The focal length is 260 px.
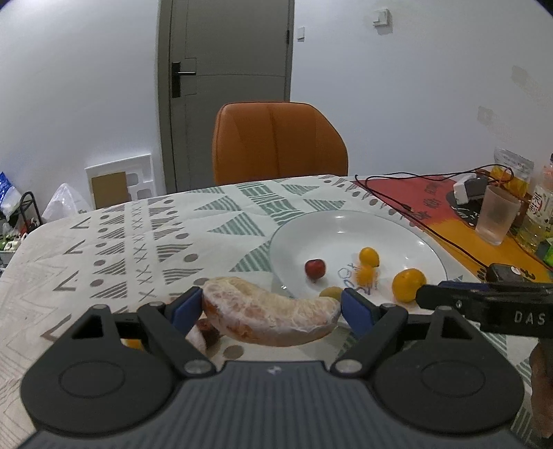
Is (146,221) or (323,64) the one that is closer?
(146,221)

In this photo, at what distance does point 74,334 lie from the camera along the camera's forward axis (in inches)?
2.55

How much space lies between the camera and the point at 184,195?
46.0 cm

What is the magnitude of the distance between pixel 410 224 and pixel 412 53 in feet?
2.693

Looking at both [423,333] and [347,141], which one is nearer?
[423,333]

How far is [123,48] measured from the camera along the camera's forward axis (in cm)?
102.2

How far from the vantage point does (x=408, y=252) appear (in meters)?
0.297

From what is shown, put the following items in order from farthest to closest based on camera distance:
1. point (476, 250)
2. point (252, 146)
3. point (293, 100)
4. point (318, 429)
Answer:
point (293, 100), point (252, 146), point (476, 250), point (318, 429)

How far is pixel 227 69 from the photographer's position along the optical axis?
1.362 m

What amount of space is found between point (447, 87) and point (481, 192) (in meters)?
0.437

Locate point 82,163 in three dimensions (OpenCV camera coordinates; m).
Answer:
(-1.201, -0.422, 1.239)

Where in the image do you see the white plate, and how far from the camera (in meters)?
(346, 221), 0.340 meters

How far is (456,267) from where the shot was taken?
285 millimetres

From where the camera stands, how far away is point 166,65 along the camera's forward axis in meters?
1.195

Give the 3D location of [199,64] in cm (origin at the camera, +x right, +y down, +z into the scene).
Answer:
(-45.3, -100.8, 127.5)

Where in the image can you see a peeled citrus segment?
(270, 319)

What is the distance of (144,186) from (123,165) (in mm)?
200

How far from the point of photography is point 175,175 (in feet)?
5.125

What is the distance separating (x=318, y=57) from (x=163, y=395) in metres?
1.599
